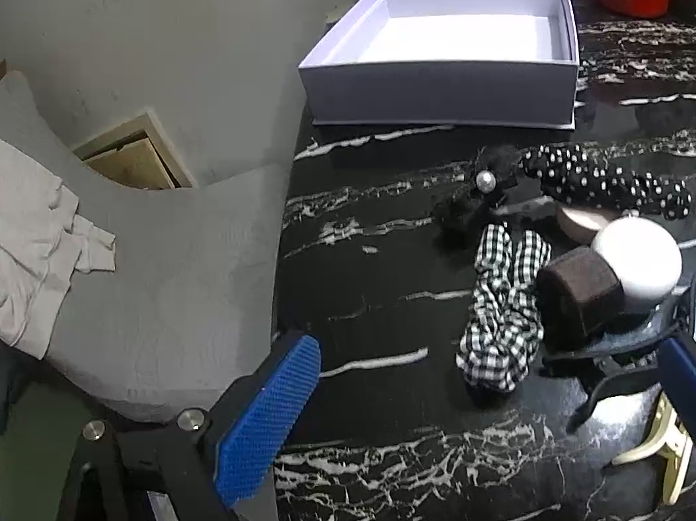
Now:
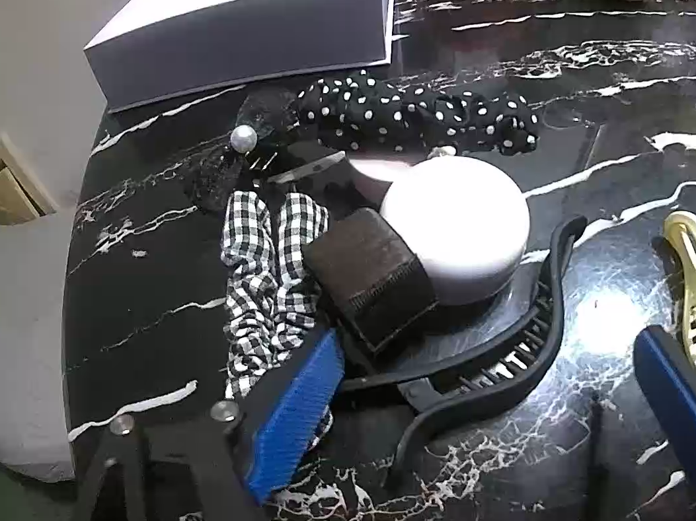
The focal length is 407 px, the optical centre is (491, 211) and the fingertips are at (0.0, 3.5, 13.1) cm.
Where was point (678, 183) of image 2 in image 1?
out of view
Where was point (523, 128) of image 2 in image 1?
[683, 204]
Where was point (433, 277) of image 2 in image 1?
[626, 295]
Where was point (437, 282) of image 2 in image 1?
[627, 298]
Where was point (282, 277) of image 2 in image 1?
[514, 282]
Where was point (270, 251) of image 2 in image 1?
[508, 266]
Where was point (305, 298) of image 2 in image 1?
[527, 297]
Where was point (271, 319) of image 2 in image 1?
[503, 307]
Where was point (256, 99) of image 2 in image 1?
[491, 152]
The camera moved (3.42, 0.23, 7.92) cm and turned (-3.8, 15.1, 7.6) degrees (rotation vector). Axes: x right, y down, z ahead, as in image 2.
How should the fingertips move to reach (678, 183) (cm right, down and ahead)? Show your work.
In image 1: out of view, so can't triangulate
Depth by eye ~ 19.6 cm
Right of the camera ~ 9.7 cm
Down from the camera ~ -1.5 cm
Offset = (right, down, depth) - fingertips = (9.7, -1.5, 19.6) - (0.0, 3.5, 13.1) = (9.7, -5.0, 6.5) cm
Between the fingers? no
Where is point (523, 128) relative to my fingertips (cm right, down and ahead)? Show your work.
In image 1: (683, 204)
Lens distortion: too large to triangulate
Depth by eye ~ 15.0 cm
Right of the camera = (x - centre x) * depth / focal length = (523 - 491) * 15.0 / 407 = 1.2 cm
Down from the camera = (y - centre y) * depth / focal length = (128 - 211) * 15.0 / 407 = -3.1 cm
Offset = (right, down, depth) - fingertips = (1.2, -3.1, 15.0) - (0.0, 3.5, 13.1) = (1.2, -6.6, 1.9) cm
Between the fingers? no
